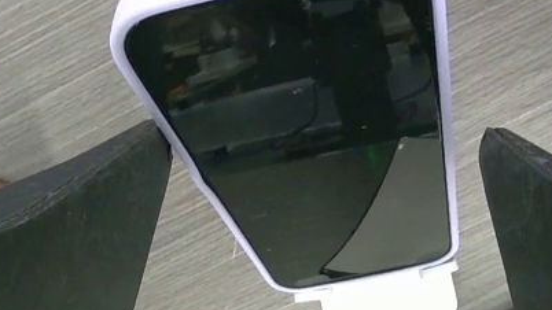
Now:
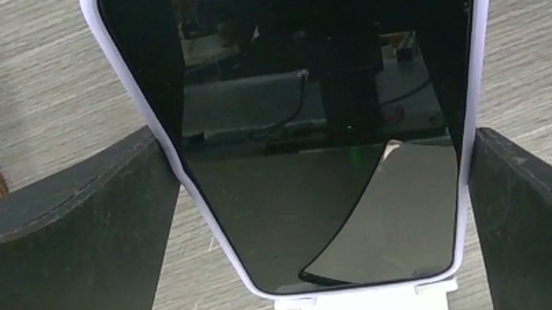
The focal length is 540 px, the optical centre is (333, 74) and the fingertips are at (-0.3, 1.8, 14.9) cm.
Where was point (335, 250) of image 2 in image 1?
[354, 243]
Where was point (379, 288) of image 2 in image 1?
[387, 275]
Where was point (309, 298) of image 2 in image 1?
[326, 288]
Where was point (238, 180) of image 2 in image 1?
[258, 186]
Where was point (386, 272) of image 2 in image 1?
[395, 260]
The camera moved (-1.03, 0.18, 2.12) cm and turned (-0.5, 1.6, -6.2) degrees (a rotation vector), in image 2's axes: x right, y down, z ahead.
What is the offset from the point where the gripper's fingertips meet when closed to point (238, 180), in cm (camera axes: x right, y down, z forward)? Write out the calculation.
Same point in image 1: (258, 186)
Lens distortion: small
Corrected for the turn = (258, 186) rotated by (0.5, -1.6, 6.2) degrees = (231, 172)
Shift in y = 172 - 180 = -8 px, too small to triangulate
Estimated depth ≈ 13.6 cm
Right of the camera = (x - centre x) · depth / focal length = (238 - 333) · 13.6 / 540 = -2.4 cm
Down from the camera = (y - centre y) · depth / focal length = (180 - 74) · 13.6 / 540 = 2.7 cm
Offset = (right, down, depth) - fingertips = (-2.4, 2.7, 13.6) - (-0.3, 1.8, 14.9) = (-2.1, 0.9, -1.3) cm
Would the fingertips close on that exact spot? maybe
